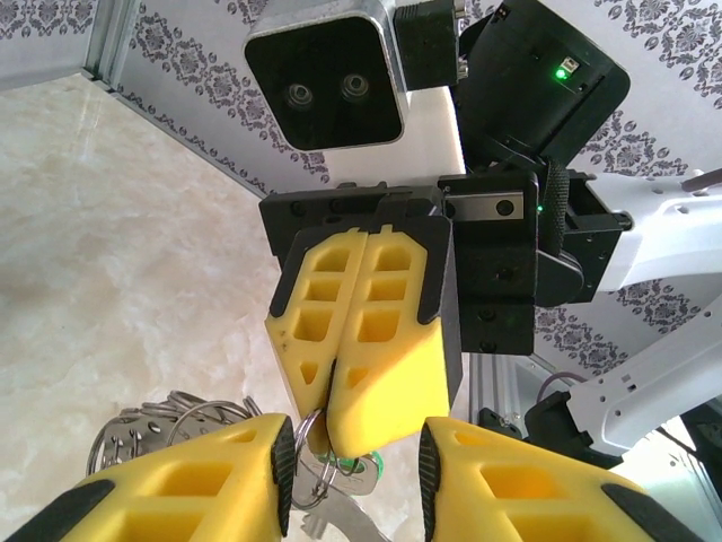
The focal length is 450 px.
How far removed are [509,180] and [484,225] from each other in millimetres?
18

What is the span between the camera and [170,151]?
0.619 metres

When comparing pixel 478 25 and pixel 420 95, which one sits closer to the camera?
pixel 420 95

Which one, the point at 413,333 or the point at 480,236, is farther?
the point at 480,236

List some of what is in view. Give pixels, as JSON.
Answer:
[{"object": "key", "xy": [369, 461]}]

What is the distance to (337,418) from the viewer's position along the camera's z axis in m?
0.103

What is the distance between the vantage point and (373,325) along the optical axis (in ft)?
0.396

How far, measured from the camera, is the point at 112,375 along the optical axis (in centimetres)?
36.9

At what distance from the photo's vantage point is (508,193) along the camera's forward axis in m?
0.153

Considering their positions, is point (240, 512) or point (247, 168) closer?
point (240, 512)

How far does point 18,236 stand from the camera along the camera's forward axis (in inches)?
16.01

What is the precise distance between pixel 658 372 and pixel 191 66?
72.1 centimetres

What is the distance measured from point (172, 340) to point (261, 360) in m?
0.091

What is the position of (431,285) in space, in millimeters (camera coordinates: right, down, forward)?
(21, 3, 120)

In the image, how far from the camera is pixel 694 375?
38.3 cm

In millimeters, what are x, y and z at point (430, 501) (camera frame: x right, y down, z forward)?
(15, 43, 85)

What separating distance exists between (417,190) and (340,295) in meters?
0.050

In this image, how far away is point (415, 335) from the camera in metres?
0.112
